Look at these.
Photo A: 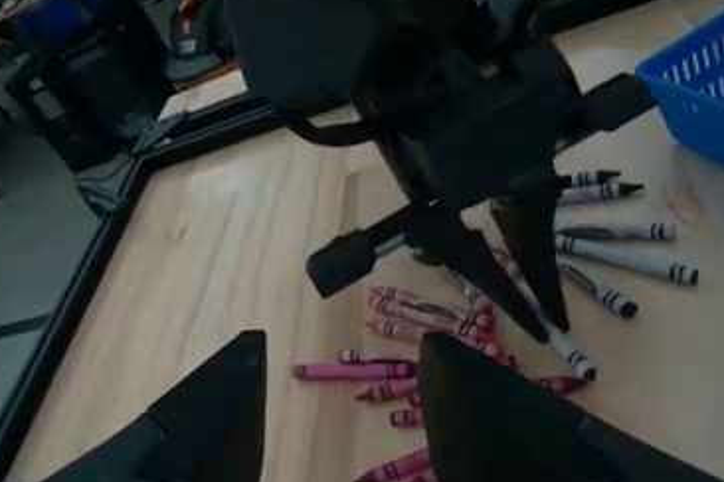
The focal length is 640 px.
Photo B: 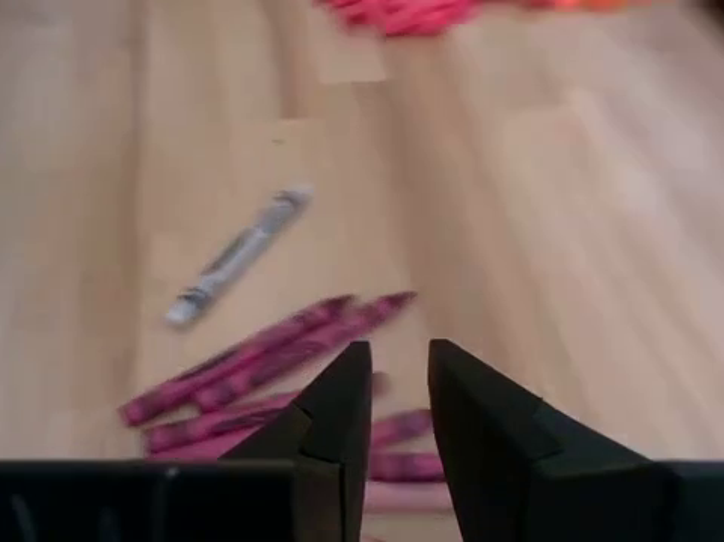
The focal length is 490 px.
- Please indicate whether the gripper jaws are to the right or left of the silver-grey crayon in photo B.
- right
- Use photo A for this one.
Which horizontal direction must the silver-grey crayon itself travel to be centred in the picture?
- left
